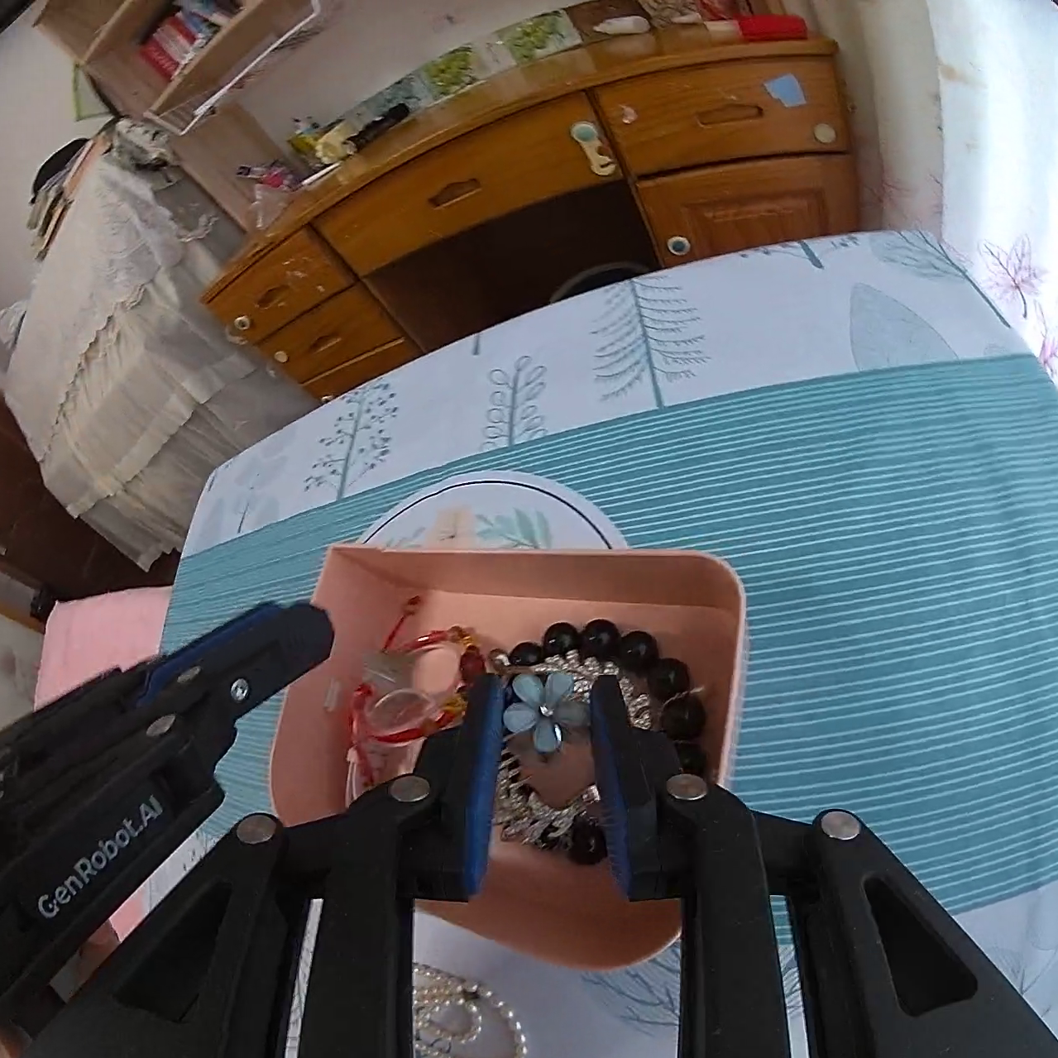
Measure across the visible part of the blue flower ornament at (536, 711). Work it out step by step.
Real size ≈ 2.9 cm
Endpoints: (513, 732), (574, 681)
Size in pixels = sqrt((574 - 513)^2 + (732 - 681)^2) = 80 px
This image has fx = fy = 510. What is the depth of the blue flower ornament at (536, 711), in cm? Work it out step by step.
Distance from the camera = focal length * real size / size in pixels = 510 * 2.9 / 80 = 18.5 cm
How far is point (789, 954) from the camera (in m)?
0.120
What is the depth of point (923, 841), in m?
0.118
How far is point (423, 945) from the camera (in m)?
0.174
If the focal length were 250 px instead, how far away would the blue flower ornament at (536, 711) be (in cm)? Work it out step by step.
Distance from the camera = focal length * real size / size in pixels = 250 * 2.9 / 80 = 9.1 cm
